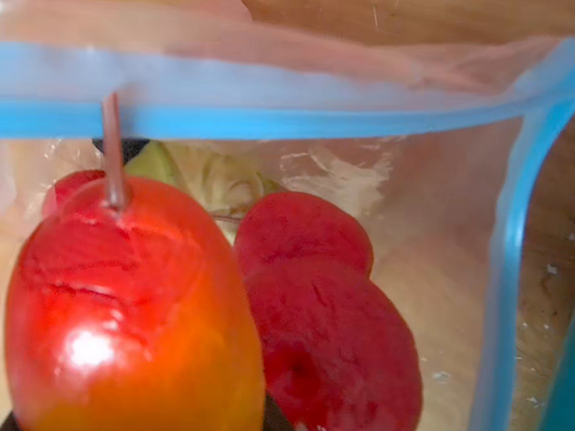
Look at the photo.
Operator: Tell me the distance from the viewpoint to the spot at pixel (430, 284). Use centimetres.
Robot: Somewhere near 27.9 cm.
Operator: Tell me the distance from the viewpoint to the spot at pixel (212, 423). Use centimetres.
Robot: Somewhere near 7.0 cm.
Operator: Tell me the distance from the viewpoint to the spot at pixel (571, 247). Use centimetres.
Robot: Somewhere near 27.6 cm.
Operator: Tell me the distance from the viewpoint to the spot at pixel (25, 303). Use centimetres.
Robot: Somewhere near 6.1 cm.
Operator: Tell me the distance from the viewpoint to the spot at pixel (23, 418). Use centimetres.
Robot: Somewhere near 6.7 cm.
Operator: Tell me the distance from the viewpoint to the spot at pixel (182, 424). Use centimetres.
Robot: Somewhere near 6.7 cm.
